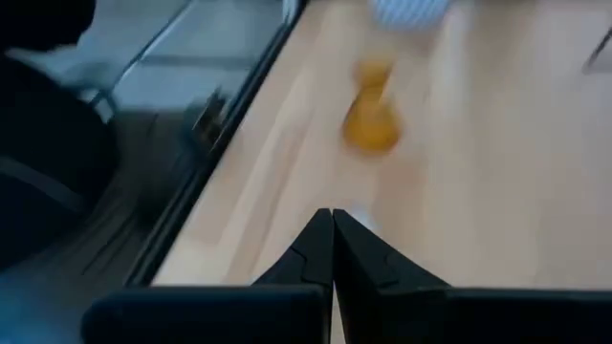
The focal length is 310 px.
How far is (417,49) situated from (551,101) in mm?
185

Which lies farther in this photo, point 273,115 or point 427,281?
point 273,115

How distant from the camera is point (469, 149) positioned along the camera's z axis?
33.6 cm

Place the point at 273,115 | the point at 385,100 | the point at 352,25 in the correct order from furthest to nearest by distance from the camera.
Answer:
the point at 352,25
the point at 273,115
the point at 385,100

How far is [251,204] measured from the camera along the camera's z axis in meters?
0.33

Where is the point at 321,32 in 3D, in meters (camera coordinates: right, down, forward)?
(0.027, -0.234, 0.524)

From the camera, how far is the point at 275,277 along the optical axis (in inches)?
2.45

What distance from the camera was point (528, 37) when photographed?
43.8 centimetres

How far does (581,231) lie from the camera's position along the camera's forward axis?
26.6 centimetres

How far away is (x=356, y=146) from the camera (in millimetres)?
351

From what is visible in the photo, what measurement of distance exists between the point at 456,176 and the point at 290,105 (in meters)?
0.22

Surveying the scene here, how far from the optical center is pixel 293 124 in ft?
1.30

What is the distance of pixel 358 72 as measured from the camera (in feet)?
0.99

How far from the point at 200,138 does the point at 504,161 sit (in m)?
0.33

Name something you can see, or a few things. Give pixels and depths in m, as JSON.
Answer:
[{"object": "amber holder", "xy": [371, 124], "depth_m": 0.333}]

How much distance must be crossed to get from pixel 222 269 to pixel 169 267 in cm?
5.4

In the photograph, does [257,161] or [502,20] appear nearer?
[257,161]

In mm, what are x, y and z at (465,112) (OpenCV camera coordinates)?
(189, -71, 369)
